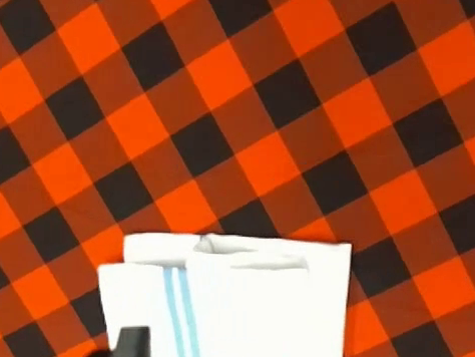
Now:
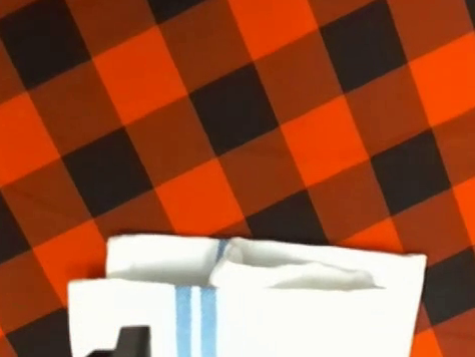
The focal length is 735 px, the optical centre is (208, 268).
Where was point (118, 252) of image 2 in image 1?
[130, 245]
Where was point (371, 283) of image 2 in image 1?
[301, 264]
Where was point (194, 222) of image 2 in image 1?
[183, 223]
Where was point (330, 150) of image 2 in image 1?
[271, 170]
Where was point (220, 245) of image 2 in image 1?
[198, 239]
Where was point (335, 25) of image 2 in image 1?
[265, 83]
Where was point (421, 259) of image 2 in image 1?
[347, 246]
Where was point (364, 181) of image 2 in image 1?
[299, 190]
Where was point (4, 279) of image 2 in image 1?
[65, 264]
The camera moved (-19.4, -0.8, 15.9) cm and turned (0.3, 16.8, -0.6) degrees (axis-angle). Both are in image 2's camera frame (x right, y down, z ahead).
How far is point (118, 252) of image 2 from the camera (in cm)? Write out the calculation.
In image 1: (130, 245)
Lens distortion: small
With the camera's turn undone = (130, 245) rotated by (-0.3, -16.8, 0.6) degrees = (-102, 245)
Shift in x = -102 - 118 = -220 px
Pixels from centre = -102 - 208 = -310 px
Depth = (focal length * move right - pixels from centre * move ahead) / shift = (735 * (-19.4) - (-310) * 15.9) / (-220) = (-14259 - (-4929)) / (-220) = -9330 / (-220) = 42.4 cm
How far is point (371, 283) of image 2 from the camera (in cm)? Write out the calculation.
In image 1: (301, 264)
Lens distortion: small
With the camera's turn undone = (301, 264) rotated by (-0.3, -16.8, 0.6) degrees = (84, 268)
Shift in x = 84 - 371 = -287 px
Pixels from centre = 84 - 208 = -124 px
Depth = (focal length * move right - pixels from centre * move ahead) / shift = (735 * (-19.4) - (-124) * 15.9) / (-287) = (-14259 - (-1971.6)) / (-287) = -12287.4 / (-287) = 42.8 cm
